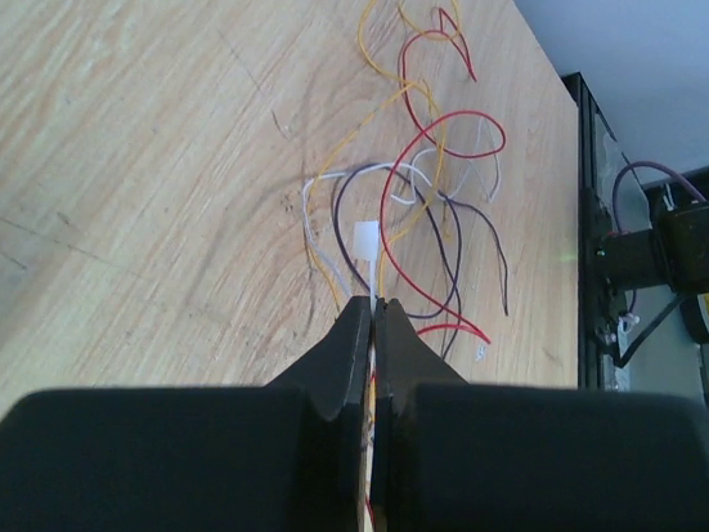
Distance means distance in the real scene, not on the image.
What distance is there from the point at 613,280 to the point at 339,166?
1.306ft

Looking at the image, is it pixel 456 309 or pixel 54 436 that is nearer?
pixel 54 436

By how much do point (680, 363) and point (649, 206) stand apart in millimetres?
269

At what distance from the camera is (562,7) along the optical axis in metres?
0.633

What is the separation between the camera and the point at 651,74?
68.2 cm

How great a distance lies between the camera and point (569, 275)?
0.516m

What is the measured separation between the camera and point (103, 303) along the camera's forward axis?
18.1 cm

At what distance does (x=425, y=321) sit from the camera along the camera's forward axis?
316 mm

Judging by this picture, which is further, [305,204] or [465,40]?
[465,40]

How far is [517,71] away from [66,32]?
463mm

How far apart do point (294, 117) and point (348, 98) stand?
5.2 cm

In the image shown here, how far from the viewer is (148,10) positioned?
21.8 centimetres

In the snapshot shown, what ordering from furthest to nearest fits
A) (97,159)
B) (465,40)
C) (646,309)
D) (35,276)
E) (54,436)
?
(646,309)
(465,40)
(97,159)
(35,276)
(54,436)

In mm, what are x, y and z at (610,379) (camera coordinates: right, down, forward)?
(269, 119, 521)

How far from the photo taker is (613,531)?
0.094ft

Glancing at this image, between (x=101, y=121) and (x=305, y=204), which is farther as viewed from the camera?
(x=305, y=204)

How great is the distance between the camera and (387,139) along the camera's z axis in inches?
12.96

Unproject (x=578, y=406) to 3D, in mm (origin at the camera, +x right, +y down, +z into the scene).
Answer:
(15, 9, 33)

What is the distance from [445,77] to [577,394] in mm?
412

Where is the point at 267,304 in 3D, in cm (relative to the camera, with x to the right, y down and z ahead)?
(-4.0, 1.7, 23.1)

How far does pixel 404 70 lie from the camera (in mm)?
356

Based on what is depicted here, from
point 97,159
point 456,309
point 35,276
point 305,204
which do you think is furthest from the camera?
point 456,309

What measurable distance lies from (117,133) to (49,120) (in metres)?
0.024
